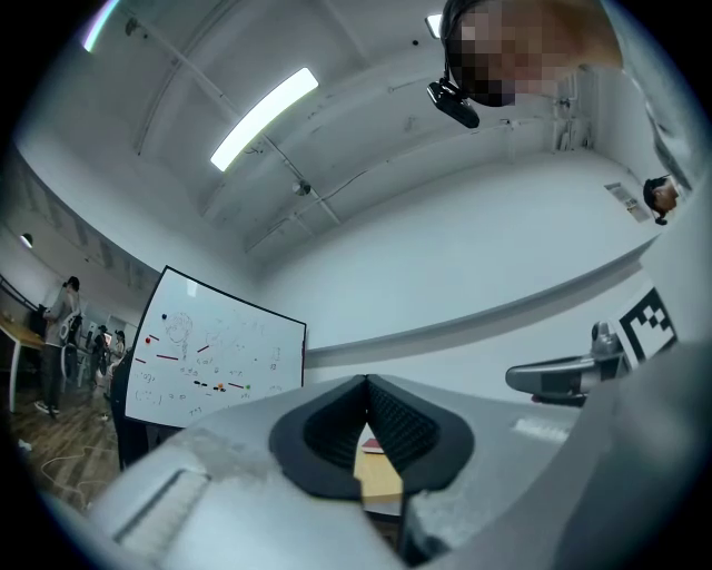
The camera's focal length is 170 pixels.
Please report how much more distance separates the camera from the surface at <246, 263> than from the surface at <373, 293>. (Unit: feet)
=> Seen from the camera, the surface at <246, 263> lies further off than the surface at <373, 293> by about 3.6 ft.
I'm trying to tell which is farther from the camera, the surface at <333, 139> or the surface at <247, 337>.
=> Of the surface at <333, 139> and the surface at <247, 337>, the one sitting further away is the surface at <333, 139>.
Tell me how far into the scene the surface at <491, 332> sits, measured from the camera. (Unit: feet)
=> Measured from the camera, the surface at <491, 332> is 3.0 ft away.
